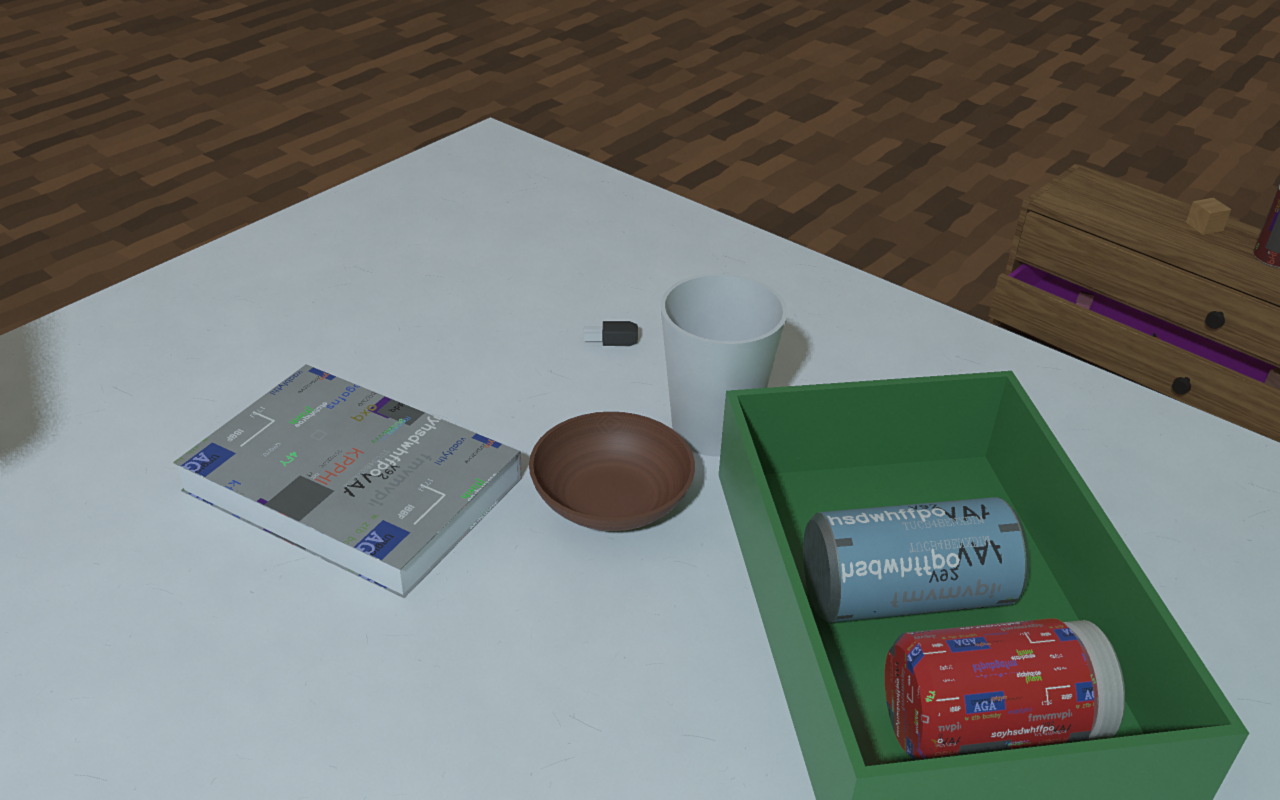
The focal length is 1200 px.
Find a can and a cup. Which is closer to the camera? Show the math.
Can: at (915, 559), depth ~ 69.8 cm
Cup: at (713, 360), depth ~ 79.3 cm
Depths: 69.8 < 79.3
Answer: can
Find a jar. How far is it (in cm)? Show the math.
Pixel: (1002, 687)
Edges: (886, 699), (1121, 673)
Size in pixels = sqrt((1121 - 886)**2 + (699 - 673)**2) = 236 px
Physical size ~ 12.3 cm
Depth = focal length * physical size / size in pixels = 1200 * 12.3 / 236 = 62.5 cm
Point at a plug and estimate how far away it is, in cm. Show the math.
Pixel: (613, 333)
Edges: (584, 333), (637, 333)
Size in pixels = 637 - 584 = 53 px
Physical size ~ 4.2 cm
Depth = focal length * physical size / size in pixels = 1200 * 4.2 / 53 = 95.1 cm
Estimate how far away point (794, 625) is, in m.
0.659
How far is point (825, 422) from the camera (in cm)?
81.8
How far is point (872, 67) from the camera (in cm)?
368.3
